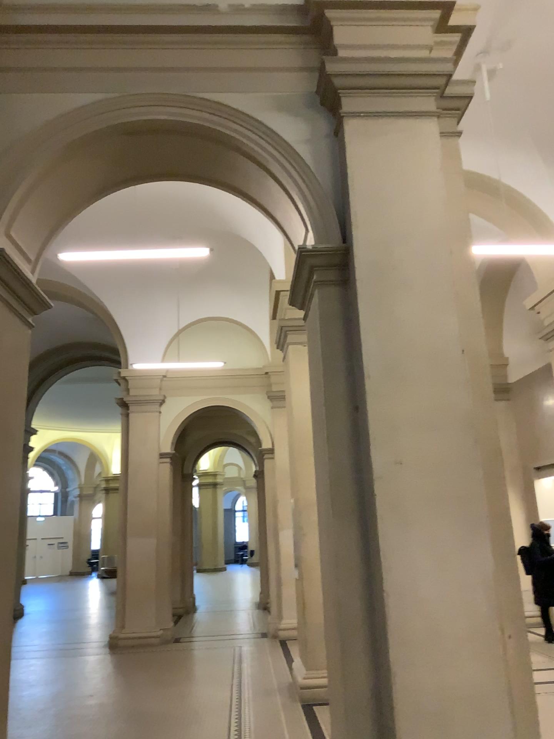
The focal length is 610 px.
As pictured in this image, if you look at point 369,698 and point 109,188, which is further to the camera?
point 109,188

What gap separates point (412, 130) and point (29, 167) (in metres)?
2.16

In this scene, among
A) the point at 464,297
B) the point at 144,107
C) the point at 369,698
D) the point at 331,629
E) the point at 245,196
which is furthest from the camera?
the point at 245,196

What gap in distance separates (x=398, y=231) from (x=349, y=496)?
4.60 feet

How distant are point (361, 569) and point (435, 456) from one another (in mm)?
650

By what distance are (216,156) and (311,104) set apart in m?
0.66

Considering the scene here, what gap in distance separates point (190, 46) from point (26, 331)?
1994 millimetres

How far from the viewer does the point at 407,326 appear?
311cm

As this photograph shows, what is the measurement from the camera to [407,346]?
3080 millimetres

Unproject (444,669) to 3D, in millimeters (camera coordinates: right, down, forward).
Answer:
(739, 1350, 2691)

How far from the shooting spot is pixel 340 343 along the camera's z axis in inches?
128

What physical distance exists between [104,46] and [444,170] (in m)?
2.12

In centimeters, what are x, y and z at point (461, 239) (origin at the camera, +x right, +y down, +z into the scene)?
(104, -68, 342)

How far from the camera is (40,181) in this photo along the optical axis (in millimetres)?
3535

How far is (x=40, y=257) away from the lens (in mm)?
3967

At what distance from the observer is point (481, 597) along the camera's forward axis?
9.13 ft

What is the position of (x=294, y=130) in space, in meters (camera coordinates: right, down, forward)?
(0.11, -1.36, 3.61)

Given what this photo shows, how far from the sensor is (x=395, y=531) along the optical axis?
2842 mm

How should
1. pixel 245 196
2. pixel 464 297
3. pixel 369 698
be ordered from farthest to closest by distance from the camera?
pixel 245 196 → pixel 464 297 → pixel 369 698

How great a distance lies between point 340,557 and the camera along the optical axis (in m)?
3.06

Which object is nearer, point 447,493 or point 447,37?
point 447,493

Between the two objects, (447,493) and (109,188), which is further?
(109,188)

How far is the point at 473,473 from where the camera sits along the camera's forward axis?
2.93 m
